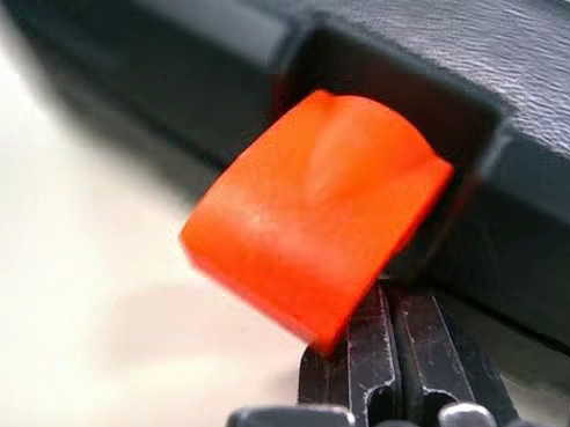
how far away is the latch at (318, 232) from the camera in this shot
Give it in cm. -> 6.9 centimeters or so.
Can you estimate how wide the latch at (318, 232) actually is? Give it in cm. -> Close to 2.9 centimeters.
